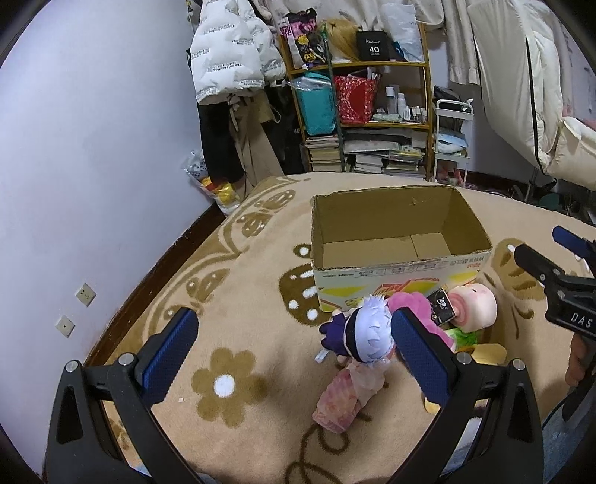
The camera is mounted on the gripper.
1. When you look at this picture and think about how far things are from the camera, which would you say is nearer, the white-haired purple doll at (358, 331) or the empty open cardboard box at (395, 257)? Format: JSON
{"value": "white-haired purple doll"}
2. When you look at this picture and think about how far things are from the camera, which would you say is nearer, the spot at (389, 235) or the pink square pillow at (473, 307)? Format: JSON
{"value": "pink square pillow at (473, 307)"}
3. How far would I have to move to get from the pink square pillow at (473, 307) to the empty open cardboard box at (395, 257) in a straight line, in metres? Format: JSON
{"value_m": 0.174}
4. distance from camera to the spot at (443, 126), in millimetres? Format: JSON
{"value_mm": 968}
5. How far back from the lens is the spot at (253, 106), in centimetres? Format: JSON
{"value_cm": 102.7}
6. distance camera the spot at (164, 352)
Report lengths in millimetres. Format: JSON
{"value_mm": 69}
